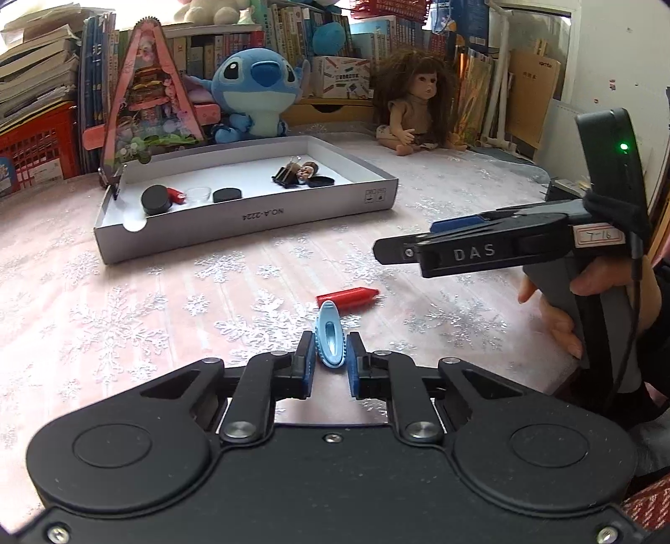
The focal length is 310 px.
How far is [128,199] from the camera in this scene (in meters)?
0.31

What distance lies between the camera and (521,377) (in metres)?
0.16

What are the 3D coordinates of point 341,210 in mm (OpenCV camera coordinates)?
(8, -52, 304)

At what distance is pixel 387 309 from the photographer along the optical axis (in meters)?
0.21

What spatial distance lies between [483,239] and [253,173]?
33.2 centimetres

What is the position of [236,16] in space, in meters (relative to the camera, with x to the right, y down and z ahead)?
(-0.186, -0.476, 0.440)

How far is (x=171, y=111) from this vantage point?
14.72 inches

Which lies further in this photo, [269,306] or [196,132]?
[196,132]

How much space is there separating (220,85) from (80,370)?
43.3 centimetres

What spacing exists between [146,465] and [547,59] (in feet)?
3.33

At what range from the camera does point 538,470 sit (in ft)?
0.13

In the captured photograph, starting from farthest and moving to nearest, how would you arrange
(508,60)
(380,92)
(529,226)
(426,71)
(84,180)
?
(508,60)
(380,92)
(426,71)
(84,180)
(529,226)

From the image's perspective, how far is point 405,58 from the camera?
0.50 m

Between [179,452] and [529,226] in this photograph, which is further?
[529,226]

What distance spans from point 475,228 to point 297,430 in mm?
149

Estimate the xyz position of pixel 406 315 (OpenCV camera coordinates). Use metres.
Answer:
(0.049, 0.034, 0.202)

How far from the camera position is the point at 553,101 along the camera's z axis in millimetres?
602

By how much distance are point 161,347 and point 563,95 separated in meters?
0.97

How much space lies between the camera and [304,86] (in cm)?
52.2

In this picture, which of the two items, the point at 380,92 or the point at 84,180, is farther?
the point at 380,92

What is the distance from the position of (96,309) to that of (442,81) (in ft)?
2.27

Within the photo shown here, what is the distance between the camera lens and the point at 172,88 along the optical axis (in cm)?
35.6

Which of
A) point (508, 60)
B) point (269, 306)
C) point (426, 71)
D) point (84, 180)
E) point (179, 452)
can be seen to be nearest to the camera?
point (179, 452)
